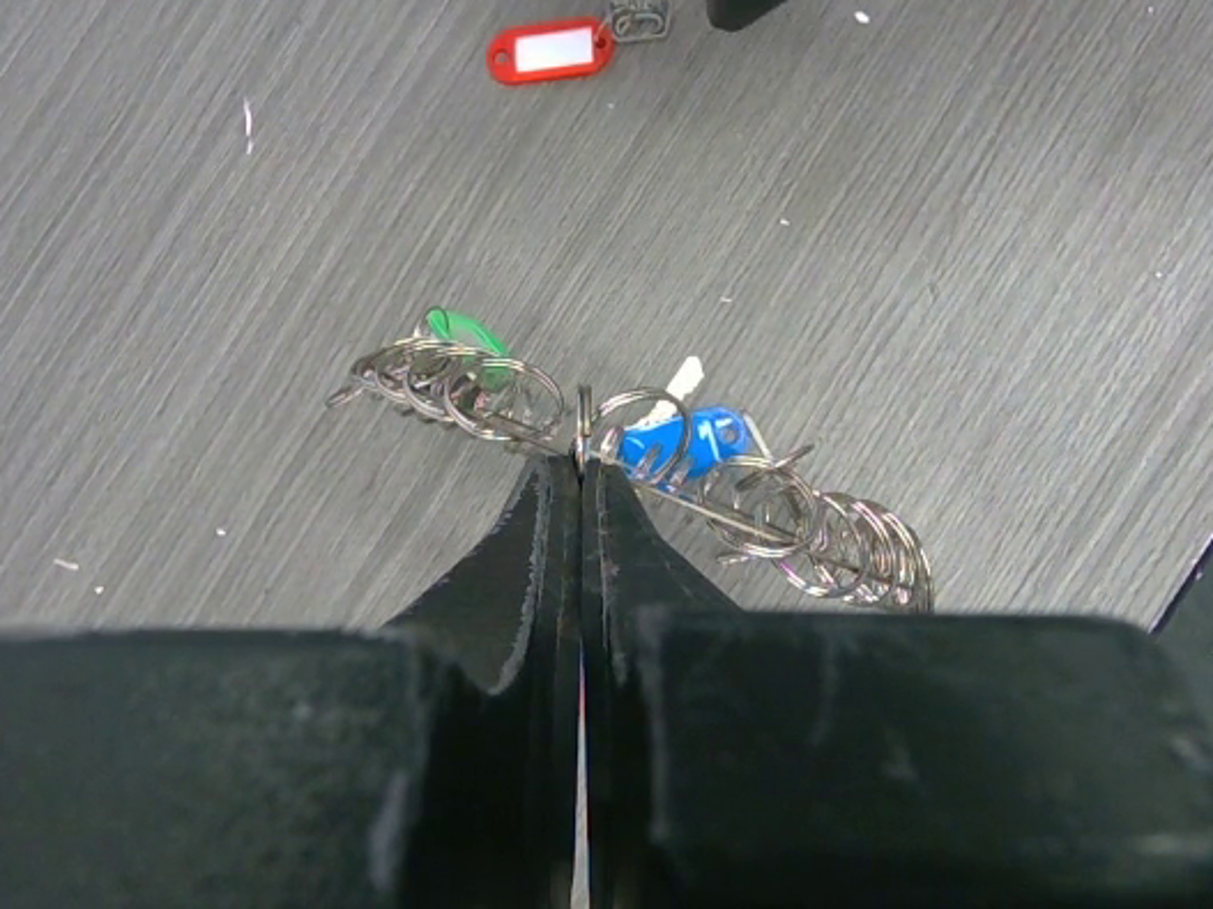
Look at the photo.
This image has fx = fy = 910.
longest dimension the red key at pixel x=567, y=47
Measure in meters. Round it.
0.05

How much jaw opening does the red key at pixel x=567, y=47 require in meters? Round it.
0.02

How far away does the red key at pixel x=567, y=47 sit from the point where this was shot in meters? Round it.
0.34

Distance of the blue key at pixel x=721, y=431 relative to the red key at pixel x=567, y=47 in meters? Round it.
0.15

